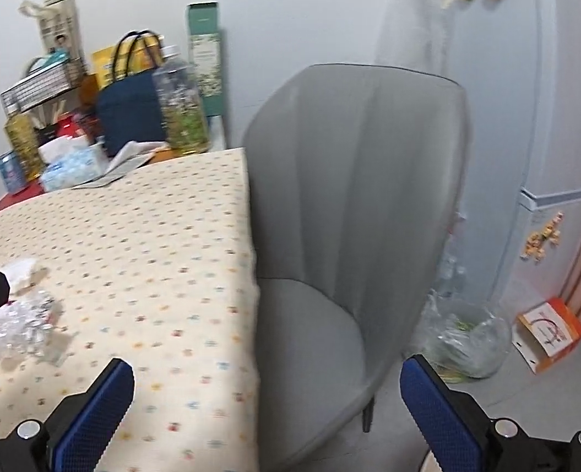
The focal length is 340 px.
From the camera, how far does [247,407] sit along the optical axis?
0.226m

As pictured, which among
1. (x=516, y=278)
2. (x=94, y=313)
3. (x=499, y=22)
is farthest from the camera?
(x=516, y=278)

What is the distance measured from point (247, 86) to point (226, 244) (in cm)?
79.0

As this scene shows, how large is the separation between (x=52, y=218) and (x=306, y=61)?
2.831 ft

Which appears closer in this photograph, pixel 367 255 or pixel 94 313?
pixel 94 313

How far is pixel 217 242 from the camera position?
1.251 ft

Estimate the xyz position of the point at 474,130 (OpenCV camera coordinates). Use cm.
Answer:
(56.9, -33.1, 90.0)

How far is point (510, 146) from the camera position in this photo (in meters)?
0.766

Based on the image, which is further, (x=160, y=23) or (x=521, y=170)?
(x=160, y=23)

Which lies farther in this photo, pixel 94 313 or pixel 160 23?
pixel 160 23

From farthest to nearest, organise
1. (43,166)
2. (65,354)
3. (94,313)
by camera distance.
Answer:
(43,166), (94,313), (65,354)

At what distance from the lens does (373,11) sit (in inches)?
36.02

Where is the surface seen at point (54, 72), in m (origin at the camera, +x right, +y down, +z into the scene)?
(-0.658, -0.487, 0.711)

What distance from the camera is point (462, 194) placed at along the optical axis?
103.7cm

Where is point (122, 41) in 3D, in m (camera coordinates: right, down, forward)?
(-0.379, -0.467, 0.627)

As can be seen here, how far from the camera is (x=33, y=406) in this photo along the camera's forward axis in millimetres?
198

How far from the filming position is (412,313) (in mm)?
449

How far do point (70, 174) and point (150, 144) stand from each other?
0.632 ft

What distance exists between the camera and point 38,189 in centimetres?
66.6

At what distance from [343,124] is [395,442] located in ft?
2.752

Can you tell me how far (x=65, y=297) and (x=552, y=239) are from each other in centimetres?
117.4

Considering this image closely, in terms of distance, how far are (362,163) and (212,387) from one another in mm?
457

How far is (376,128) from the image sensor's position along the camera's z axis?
537mm
